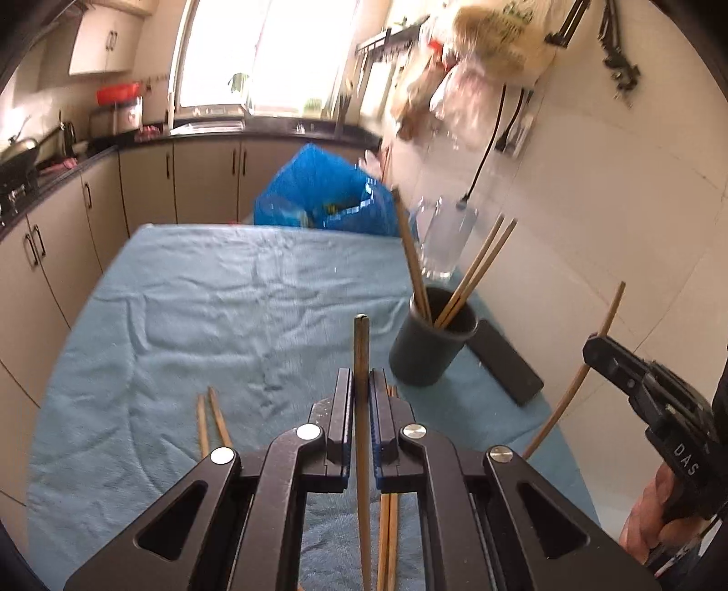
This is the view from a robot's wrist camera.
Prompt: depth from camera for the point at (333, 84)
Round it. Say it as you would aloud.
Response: one hundred forty-seven centimetres

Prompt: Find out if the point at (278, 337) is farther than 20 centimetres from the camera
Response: yes

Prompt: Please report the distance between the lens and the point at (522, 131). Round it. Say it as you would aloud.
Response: forty-eight centimetres

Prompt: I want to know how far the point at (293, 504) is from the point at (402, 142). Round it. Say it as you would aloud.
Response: one hundred twenty-seven centimetres

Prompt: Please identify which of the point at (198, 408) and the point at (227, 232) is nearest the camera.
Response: the point at (198, 408)

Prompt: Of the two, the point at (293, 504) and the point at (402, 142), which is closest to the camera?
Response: the point at (293, 504)

